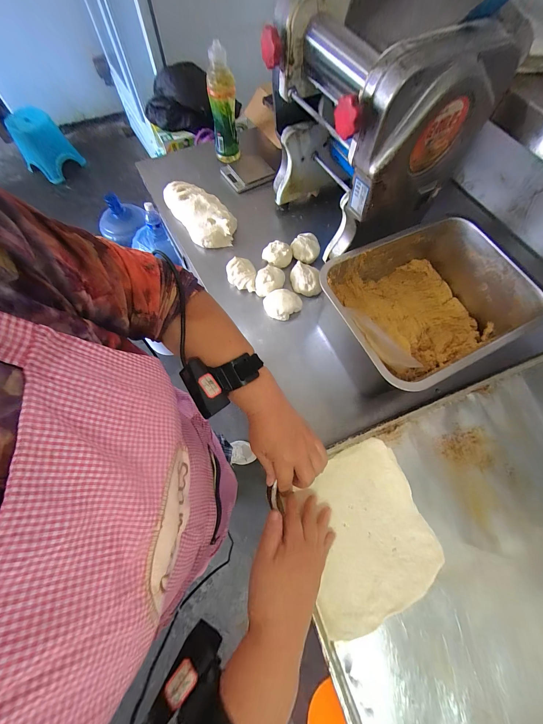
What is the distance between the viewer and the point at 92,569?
17.0cm

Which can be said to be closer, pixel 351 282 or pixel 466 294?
pixel 351 282

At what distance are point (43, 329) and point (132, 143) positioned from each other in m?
2.196

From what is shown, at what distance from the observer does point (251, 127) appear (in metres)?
0.841

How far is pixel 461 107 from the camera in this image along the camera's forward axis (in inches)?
14.72

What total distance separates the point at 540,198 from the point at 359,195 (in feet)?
1.882

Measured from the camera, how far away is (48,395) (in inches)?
6.82

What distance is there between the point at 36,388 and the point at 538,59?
31.97 inches

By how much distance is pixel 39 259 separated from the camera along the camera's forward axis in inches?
7.51

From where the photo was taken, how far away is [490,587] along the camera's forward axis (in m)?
0.352

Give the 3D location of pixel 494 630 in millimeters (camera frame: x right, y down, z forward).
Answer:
(285, 344, 338)

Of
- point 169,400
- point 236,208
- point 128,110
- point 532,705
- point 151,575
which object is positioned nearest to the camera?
point 151,575

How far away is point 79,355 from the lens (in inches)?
7.76

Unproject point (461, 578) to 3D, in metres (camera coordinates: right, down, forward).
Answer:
(0.257, 0.292, 0.356)

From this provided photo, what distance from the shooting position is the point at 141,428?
22.8cm

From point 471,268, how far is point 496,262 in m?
0.046

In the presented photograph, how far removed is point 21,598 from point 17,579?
1.0 centimetres

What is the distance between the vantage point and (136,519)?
0.196m

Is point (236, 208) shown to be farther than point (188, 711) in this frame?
Yes

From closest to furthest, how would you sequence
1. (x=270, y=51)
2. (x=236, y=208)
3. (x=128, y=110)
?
(x=270, y=51)
(x=236, y=208)
(x=128, y=110)

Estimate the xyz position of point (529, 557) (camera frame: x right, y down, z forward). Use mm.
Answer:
(349, 265, 358)

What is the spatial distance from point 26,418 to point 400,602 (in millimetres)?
445

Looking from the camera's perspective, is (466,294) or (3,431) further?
(466,294)
